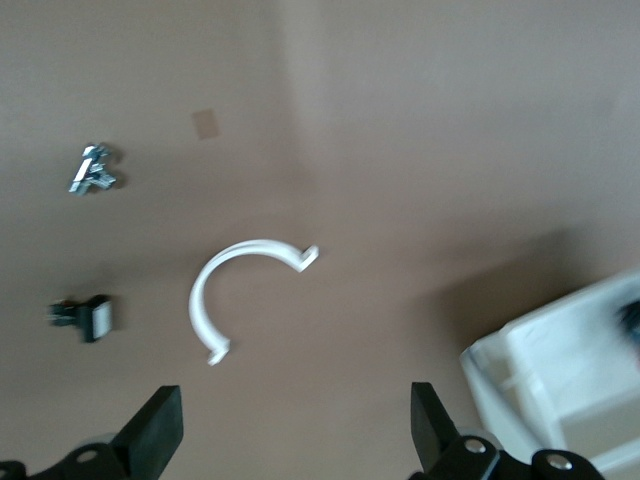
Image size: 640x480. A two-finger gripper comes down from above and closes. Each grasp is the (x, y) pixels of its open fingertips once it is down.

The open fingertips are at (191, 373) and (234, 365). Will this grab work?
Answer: No

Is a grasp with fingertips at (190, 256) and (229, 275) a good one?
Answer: Yes

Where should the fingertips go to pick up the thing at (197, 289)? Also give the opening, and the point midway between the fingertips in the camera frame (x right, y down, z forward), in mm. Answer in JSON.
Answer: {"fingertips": [[200, 257], [221, 272]], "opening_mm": 31, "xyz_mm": [-138, 26, 476]}

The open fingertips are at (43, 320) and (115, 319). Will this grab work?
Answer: Yes

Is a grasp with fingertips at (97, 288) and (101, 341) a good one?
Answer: Yes

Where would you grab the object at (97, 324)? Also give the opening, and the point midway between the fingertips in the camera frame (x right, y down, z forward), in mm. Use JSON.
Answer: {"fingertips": [[44, 306], [116, 323]], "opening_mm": 81, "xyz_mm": [-294, 86, 468]}

